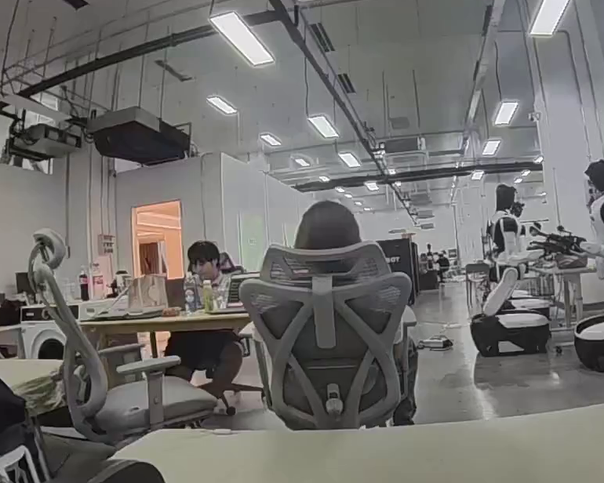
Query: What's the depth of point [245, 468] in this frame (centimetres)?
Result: 96.0 centimetres
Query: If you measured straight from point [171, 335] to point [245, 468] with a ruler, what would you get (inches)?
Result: 81.5 inches
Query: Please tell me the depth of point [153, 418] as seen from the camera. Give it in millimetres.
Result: 1526 millimetres
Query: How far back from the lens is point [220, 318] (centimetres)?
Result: 218.3 centimetres
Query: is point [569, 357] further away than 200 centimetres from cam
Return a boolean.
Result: true
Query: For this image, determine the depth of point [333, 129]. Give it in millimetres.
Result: 7924 millimetres
